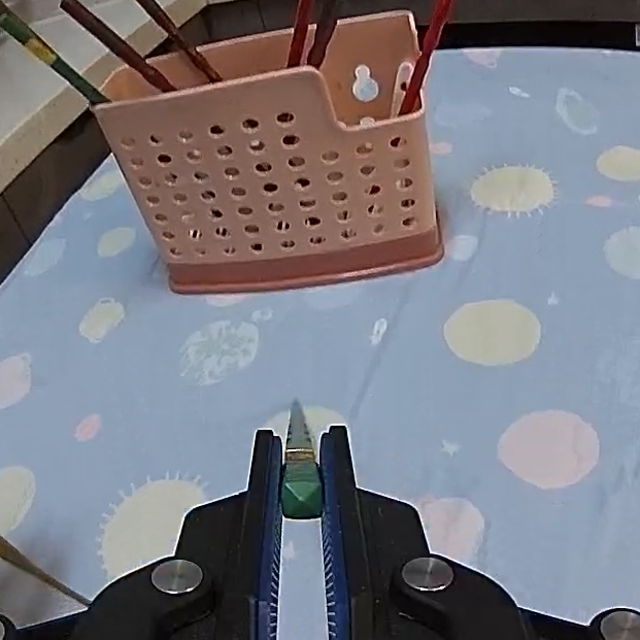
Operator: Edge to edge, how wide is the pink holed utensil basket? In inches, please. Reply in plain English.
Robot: Looks like 7.0 inches.
